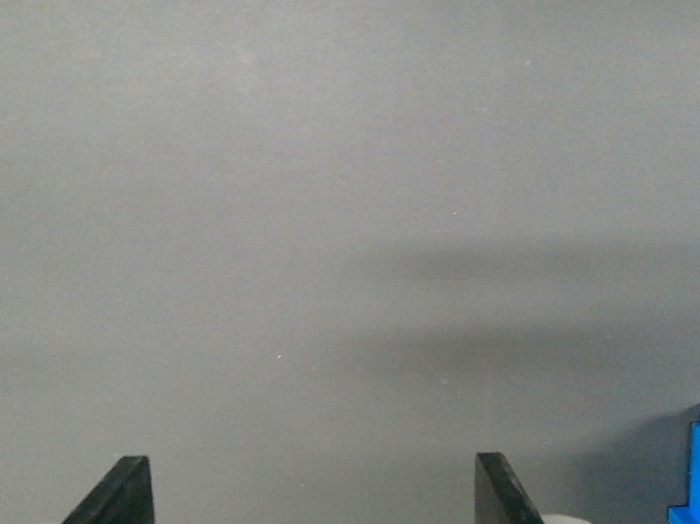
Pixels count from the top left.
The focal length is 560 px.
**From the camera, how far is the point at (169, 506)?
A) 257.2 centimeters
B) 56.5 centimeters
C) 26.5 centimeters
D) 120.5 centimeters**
B) 56.5 centimeters

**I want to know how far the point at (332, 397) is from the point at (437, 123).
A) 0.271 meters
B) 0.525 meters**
A) 0.271 meters

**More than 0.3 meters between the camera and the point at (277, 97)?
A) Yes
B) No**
A) Yes

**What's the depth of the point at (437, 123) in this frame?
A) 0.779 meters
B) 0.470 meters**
B) 0.470 meters

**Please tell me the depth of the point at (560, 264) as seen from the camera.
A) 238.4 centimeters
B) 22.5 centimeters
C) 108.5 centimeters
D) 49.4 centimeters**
D) 49.4 centimeters

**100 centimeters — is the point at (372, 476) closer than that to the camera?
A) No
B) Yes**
B) Yes

